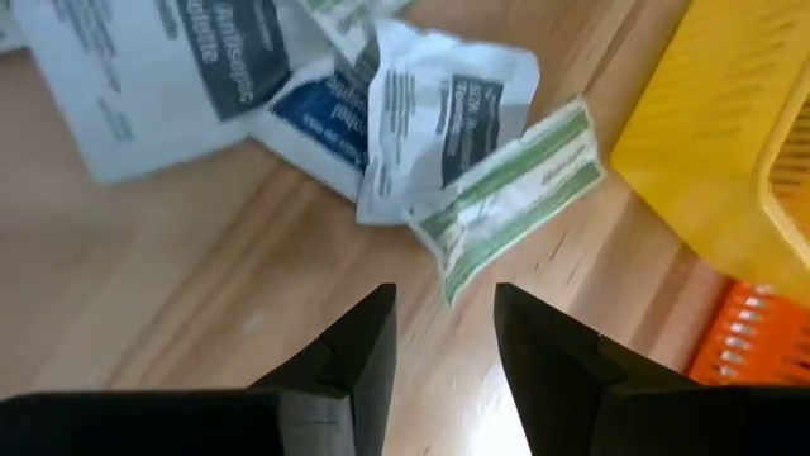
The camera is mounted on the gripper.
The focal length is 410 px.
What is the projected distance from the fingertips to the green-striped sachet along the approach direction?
25 mm
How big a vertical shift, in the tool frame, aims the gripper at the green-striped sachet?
up by 21 mm
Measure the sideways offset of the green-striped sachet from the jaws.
right by 20 mm
